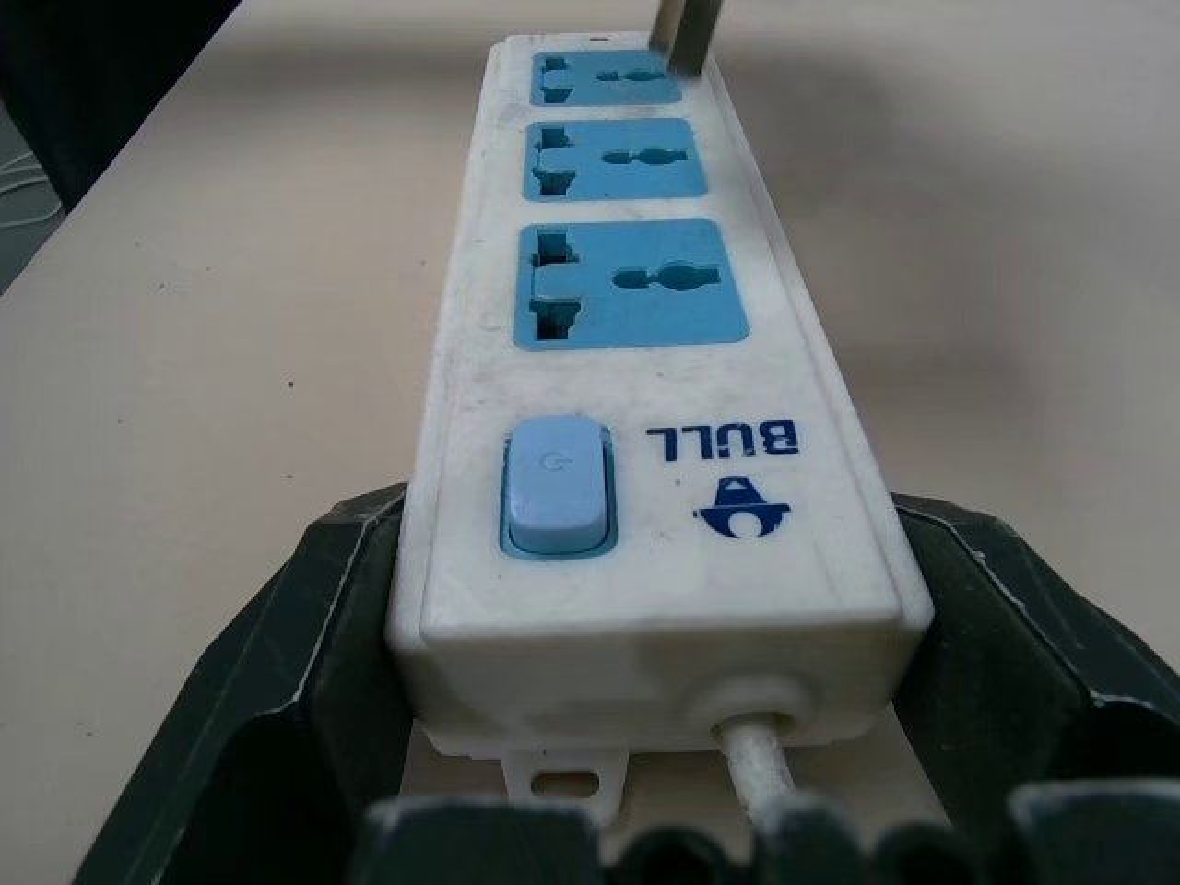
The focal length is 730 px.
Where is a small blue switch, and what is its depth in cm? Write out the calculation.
Position in the image: (555, 471)
Opposite edges: (506, 485), (607, 485)
Span in the image = 607 - 506 = 101 px
Physical span ≈ 1.1 cm
Depth = focal length * physical span / span in the image = 730 * 1.1 / 101 = 8.0 cm
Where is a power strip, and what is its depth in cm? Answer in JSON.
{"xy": [653, 554], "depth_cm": 7.6}
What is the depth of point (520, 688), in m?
0.08
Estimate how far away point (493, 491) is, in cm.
8.2
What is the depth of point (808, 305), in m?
0.11
